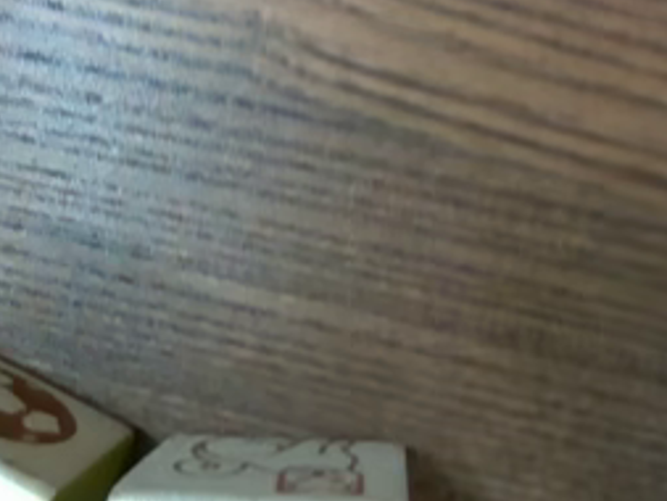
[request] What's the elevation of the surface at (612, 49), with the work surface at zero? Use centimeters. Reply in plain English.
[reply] It's 0.0 cm up.
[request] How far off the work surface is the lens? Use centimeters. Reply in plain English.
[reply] It's 11.1 cm up.
